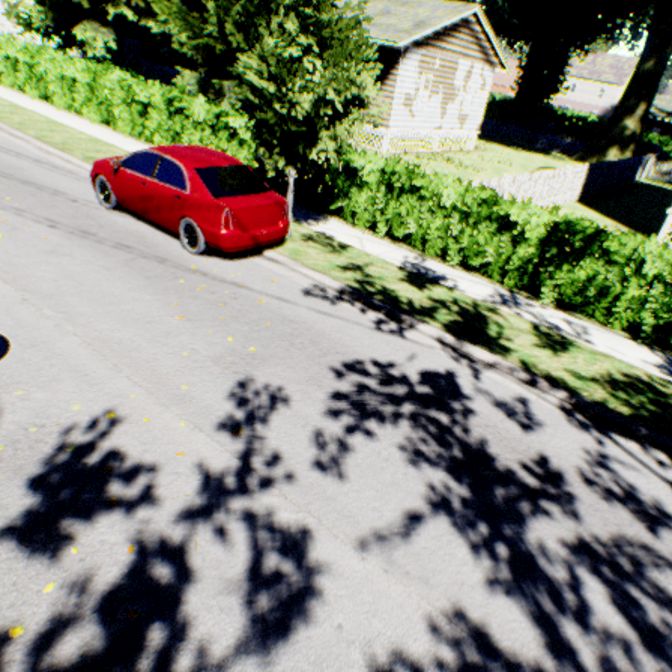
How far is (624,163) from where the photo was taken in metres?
26.3

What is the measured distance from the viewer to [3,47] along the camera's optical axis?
21964 millimetres

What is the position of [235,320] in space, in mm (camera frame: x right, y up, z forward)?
(-1579, 203, 7882)

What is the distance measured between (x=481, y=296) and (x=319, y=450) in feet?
19.6

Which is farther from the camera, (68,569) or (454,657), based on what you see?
(68,569)

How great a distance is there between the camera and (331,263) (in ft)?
34.0

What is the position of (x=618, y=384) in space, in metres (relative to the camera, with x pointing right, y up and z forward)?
(4.66, -0.80, 7.54)

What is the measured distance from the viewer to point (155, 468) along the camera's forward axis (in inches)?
195

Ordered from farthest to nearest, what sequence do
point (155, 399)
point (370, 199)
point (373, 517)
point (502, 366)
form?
point (370, 199) → point (502, 366) → point (155, 399) → point (373, 517)

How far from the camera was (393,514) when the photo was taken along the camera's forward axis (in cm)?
474

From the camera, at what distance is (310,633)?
360 centimetres

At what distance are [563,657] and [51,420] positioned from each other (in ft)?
18.1

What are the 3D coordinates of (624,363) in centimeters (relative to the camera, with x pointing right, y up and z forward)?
(517, -50, 824)

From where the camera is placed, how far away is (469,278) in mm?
10834

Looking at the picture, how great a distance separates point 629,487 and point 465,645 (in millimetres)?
3273

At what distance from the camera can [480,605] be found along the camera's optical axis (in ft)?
13.0

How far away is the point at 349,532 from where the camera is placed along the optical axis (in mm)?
4488

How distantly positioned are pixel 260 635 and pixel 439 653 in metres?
1.42

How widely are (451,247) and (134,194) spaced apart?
6930 millimetres

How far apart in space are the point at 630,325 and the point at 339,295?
5880 mm

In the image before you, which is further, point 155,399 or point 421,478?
point 155,399

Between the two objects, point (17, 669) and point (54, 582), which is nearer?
point (17, 669)

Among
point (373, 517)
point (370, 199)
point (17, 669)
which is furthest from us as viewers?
point (370, 199)
